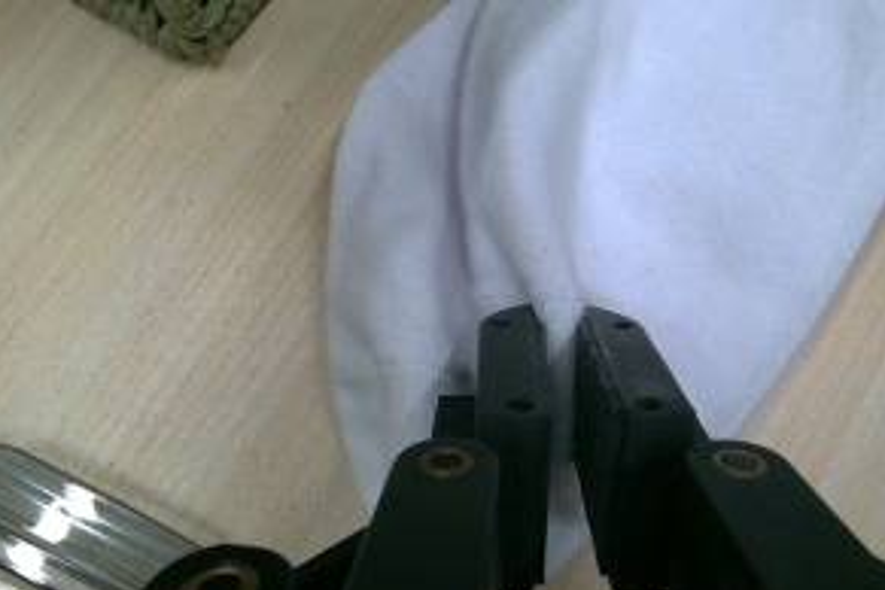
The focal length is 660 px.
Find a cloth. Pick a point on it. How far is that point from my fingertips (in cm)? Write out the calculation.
Where the fingertips would meet: pixel (569, 376), depth ≈ 11.2 cm
Cloth: pixel (624, 156), depth ≈ 10.4 cm
Ahead = object depth − fingertip depth = 10.4 − 11.2 = -0.8 cm
Right of the fingertips ≈ 0.8 cm
Down from the fingertips ≈ -3.5 cm
Distance = √(ahead² + right² + down²) = √((-0.8)² + 0.8² + (-3.5)²) = 3.7 cm
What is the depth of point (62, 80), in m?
0.120
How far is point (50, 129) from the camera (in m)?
0.119
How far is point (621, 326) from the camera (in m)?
0.097
